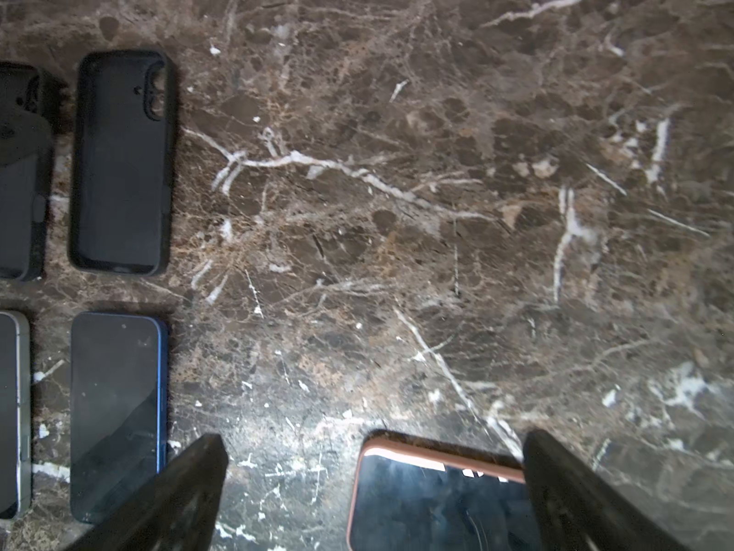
If someone blew on the phone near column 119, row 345 from the side facing away from the middle of the photo, which way would it drift in the image, left or right? right
If the goal is to get the phone farther from the photo's vertical midline, should I tap its right or left side? right
